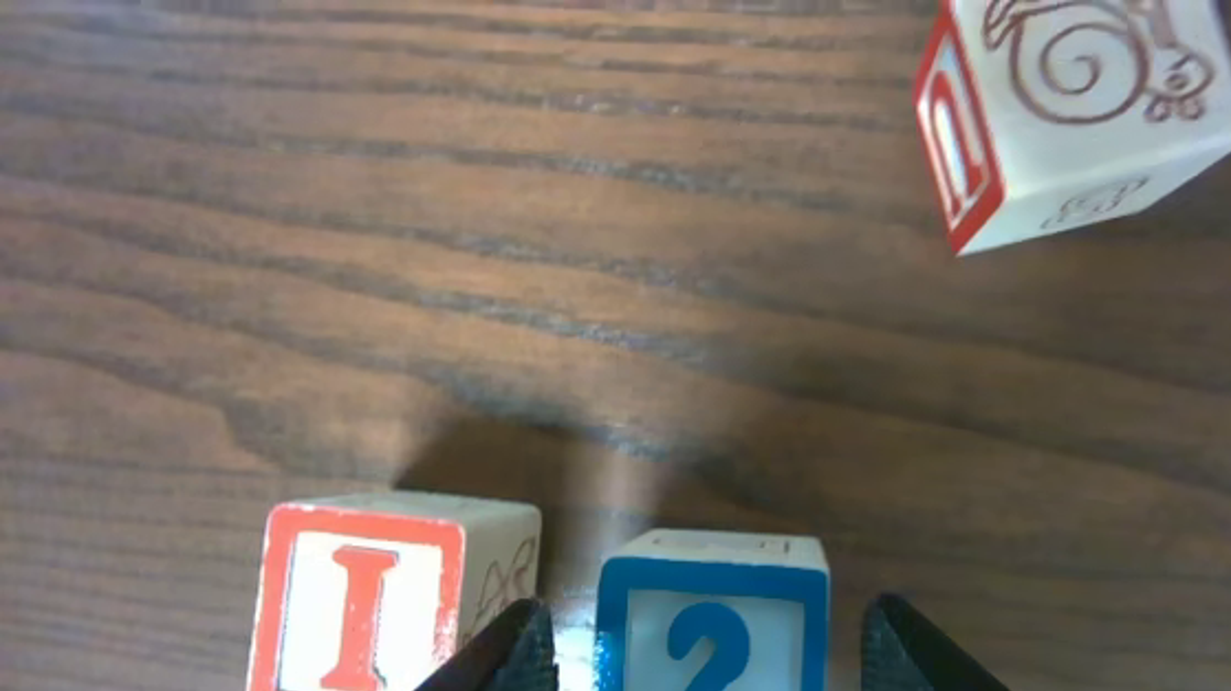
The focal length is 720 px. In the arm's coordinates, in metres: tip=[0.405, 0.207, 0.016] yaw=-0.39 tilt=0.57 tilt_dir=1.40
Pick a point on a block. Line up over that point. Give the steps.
Block: pixel (712, 597)
Spot straight below the gripper: (696, 655)
Offset right in the image ≈ 0.002 m
Offset up in the image ≈ 0.008 m
Image right, in the arm's axes = (cos(yaw), sin(yaw)) = (cos(-0.39), sin(-0.39)) = (0.925, -0.380)
Image up, in the arm's axes = (-sin(yaw), cos(yaw)) = (0.380, 0.925)
Move = offset right × image right + offset up × image up = 0.002 × (0.925, -0.380) + 0.008 × (0.380, 0.925) = (0.005, 0.007) m
New position = tip + move = (0.405, 0.207) + (0.005, 0.007) = (0.410, 0.214) m
Length of the move = √(0.005² + 0.007²) = 0.009 m
Lined up before the move (within 0.02 m)? 0.009 < 0.02, so yes
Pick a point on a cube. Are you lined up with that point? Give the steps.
Cube: pixel (1080, 91)
Spot straight below the gripper: (696, 655)
Offset right in the image ≈ 0.049 m
Offset up in the image ≈ 0.072 m
Image right, in the arm's axes = (cos(yaw), sin(yaw)) = (cos(-0.39), sin(-0.39)) = (0.925, -0.380)
Image up, in the arm's axes = (-sin(yaw), cos(yaw)) = (0.380, 0.925)
Move = offset right × image right + offset up × image up = 0.049 × (0.925, -0.380) + 0.072 × (0.380, 0.925) = (0.073, 0.048) m
New position = tip + move = (0.405, 0.207) + (0.073, 0.048) = (0.478, 0.255) m
Length of the move = √(0.073² + 0.048²) = 0.087 m
Lined up (within 0.02 m)? 0.087 ≥ 0.02, so no
